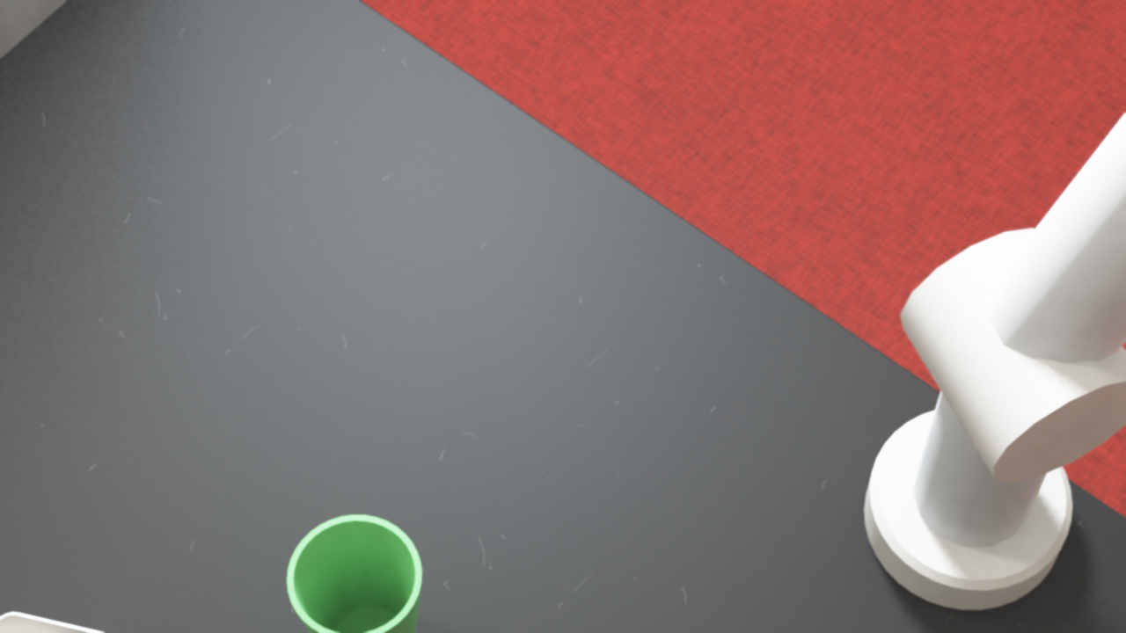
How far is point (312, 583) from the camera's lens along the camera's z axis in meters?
1.123

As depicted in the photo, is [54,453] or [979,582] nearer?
[979,582]

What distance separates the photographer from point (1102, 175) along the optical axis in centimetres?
93.4

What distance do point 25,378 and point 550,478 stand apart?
0.301 meters

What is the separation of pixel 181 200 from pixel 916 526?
0.468m

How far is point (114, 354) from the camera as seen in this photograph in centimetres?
125.7

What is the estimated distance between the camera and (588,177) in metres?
1.313

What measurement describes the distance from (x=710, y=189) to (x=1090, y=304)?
3.835ft

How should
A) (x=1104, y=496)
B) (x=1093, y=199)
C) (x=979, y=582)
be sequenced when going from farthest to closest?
1. (x=1104, y=496)
2. (x=979, y=582)
3. (x=1093, y=199)

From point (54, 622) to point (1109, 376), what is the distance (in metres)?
0.557

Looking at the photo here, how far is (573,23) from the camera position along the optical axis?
222.1 cm

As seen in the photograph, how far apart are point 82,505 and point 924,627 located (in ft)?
1.501

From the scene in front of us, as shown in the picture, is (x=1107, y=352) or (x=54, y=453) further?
(x=54, y=453)

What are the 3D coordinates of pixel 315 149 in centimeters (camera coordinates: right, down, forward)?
(-14.7, -9.9, 132.4)

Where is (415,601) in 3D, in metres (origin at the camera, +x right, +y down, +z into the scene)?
(-0.072, 0.139, 1.087)

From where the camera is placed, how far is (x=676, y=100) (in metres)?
2.175

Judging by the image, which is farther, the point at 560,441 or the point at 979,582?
the point at 560,441

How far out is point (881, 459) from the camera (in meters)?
1.185

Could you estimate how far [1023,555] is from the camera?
115.6 centimetres

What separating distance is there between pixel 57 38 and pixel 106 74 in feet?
0.140

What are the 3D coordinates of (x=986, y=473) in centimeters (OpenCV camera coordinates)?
(20.6, 7.6, 108.3)

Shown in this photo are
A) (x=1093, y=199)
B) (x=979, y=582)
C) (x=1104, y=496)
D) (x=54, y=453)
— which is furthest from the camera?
(x=1104, y=496)

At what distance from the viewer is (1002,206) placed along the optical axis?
2.113 m
